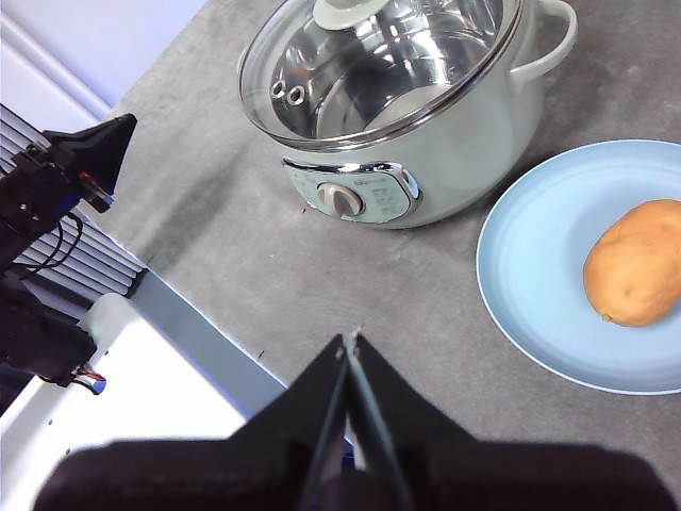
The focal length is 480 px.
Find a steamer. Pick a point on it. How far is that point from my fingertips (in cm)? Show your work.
Where the fingertips would meet: at (348, 346), depth ≈ 13.4 cm
Steamer: at (426, 138), depth ≈ 34.2 cm
Ahead = object depth - fingertip depth = 34.2 - 13.4 = 20.8 cm
Right of the fingertips ≈ 5.5 cm
Down from the fingertips ≈ -10.8 cm
Total distance = sqrt(ahead^2 + right^2 + down^2) = sqrt(20.8^2 + 5.5^2 + (-10.8)^2) = 24.1 cm
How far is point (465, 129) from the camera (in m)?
0.35
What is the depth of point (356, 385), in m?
0.11
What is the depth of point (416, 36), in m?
0.47
